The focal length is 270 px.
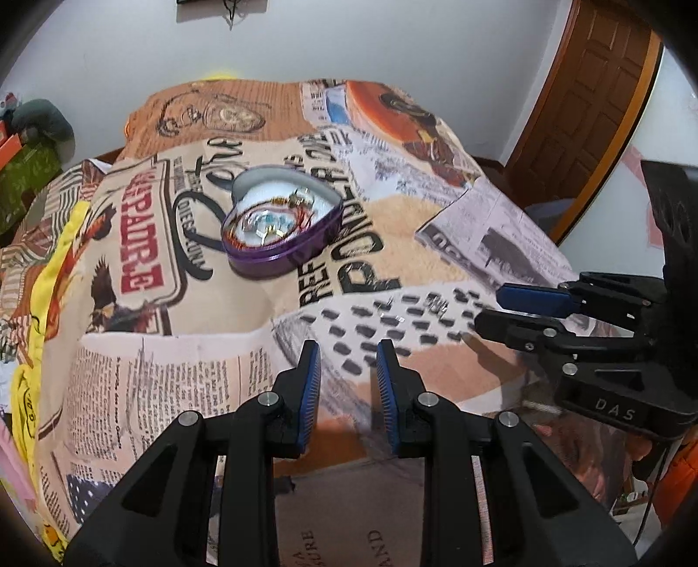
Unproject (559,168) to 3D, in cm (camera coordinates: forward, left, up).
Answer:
(132.3, -147.8, 79.4)

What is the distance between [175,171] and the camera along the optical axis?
0.28 metres

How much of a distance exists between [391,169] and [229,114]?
365 mm

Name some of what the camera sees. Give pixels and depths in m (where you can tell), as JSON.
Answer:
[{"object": "bedspread", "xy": [393, 227], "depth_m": 0.223}, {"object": "wooden door", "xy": [589, 100]}, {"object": "purple heart-shaped tin", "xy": [282, 227], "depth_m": 0.200}]

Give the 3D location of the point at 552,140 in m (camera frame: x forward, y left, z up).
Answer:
(1.308, -1.453, 1.011)

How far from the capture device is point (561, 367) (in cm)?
8.3

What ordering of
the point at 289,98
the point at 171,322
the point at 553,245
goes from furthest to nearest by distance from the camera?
the point at 289,98
the point at 553,245
the point at 171,322

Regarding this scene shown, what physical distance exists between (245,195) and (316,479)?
22.1 cm

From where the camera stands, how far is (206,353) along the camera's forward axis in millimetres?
152

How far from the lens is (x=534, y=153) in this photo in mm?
1499

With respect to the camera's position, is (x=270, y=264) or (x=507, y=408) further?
(x=270, y=264)

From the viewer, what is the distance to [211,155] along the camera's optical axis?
1.003 feet

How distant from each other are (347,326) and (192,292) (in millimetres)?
125

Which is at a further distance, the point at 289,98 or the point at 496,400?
the point at 289,98

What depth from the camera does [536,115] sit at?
1.34m

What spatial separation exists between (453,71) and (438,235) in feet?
5.38

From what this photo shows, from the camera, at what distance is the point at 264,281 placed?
0.662ft

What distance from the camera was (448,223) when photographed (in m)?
0.26
